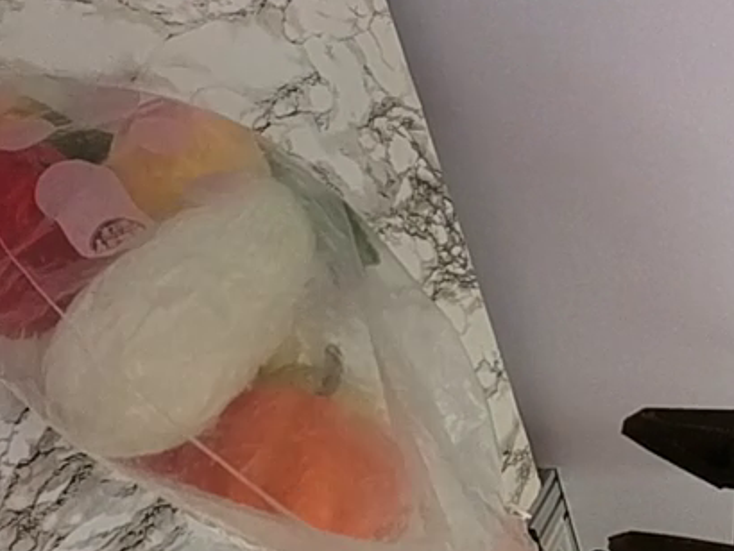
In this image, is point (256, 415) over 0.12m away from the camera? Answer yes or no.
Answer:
yes
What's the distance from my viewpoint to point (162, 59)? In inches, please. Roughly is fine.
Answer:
Looks like 16in.
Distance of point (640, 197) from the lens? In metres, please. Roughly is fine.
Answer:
Close to 0.61m.
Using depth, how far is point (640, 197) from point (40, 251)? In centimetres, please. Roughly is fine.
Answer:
Straight line: 60cm.
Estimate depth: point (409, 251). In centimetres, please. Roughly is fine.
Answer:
About 59cm.
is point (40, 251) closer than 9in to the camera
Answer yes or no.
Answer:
yes
